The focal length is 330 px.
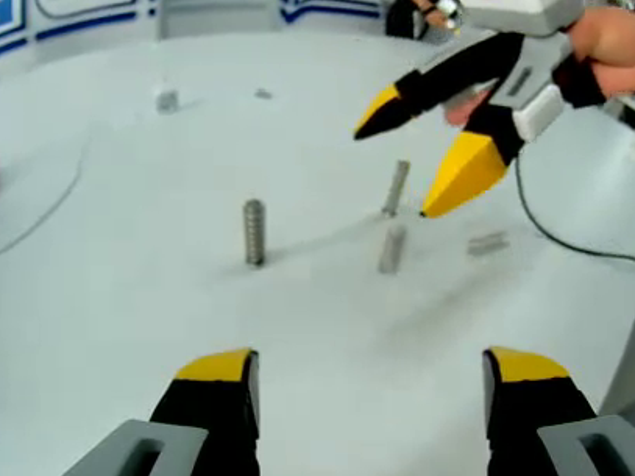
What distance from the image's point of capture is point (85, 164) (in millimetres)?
320

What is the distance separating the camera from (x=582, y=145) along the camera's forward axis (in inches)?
23.48

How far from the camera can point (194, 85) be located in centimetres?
52.1

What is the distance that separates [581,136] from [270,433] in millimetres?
958

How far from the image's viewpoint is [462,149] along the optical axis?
13.9cm

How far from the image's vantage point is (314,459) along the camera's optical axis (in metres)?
0.16

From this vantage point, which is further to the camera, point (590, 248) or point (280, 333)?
point (590, 248)

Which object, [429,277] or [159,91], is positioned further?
[159,91]

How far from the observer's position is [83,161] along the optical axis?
323mm

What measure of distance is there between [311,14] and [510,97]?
240.8cm

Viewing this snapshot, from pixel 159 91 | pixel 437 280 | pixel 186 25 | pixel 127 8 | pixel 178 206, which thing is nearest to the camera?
pixel 437 280

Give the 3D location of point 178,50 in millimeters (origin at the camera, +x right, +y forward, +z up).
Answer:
(-375, 698, 458)

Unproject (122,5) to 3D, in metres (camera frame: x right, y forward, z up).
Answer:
(-1.221, 1.335, 1.275)

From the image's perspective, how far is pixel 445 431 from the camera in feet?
0.56

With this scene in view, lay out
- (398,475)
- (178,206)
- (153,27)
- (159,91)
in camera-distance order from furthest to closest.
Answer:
(153,27) → (159,91) → (178,206) → (398,475)

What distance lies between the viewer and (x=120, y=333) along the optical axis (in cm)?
19.6

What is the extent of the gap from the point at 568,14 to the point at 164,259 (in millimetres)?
329

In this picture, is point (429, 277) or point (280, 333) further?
point (429, 277)

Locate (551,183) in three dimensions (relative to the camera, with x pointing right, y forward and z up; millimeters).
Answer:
(360, 416, 77)

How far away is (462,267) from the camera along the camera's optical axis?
10.81 inches

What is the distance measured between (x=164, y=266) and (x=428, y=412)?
21.5cm

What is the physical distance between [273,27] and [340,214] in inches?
37.78

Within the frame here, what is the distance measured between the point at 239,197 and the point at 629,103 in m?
5.99
